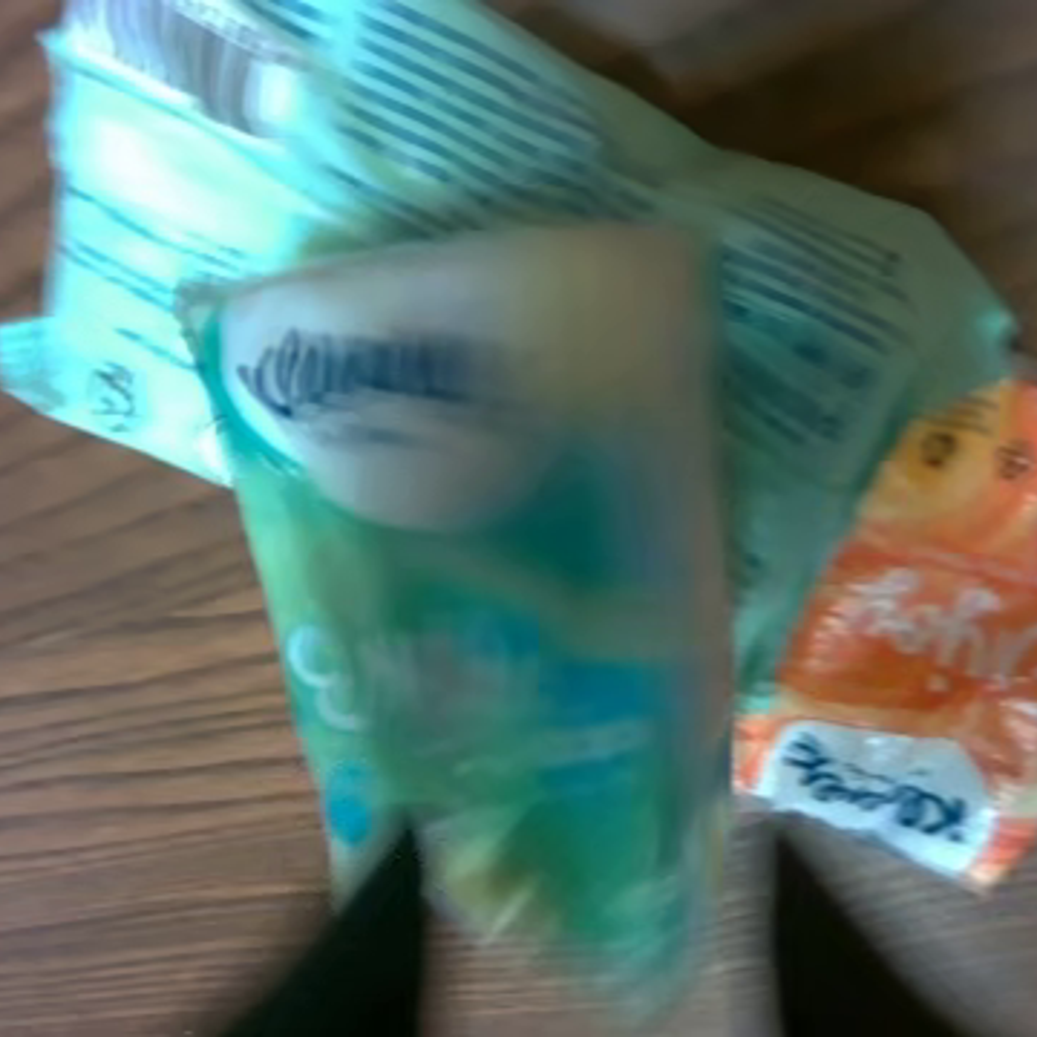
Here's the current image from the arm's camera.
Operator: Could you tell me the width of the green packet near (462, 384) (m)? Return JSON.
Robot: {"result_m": 0.044}
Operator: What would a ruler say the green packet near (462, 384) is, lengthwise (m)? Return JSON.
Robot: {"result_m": 0.067}
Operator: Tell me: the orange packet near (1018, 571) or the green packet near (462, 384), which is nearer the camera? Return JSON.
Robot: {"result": "green packet"}
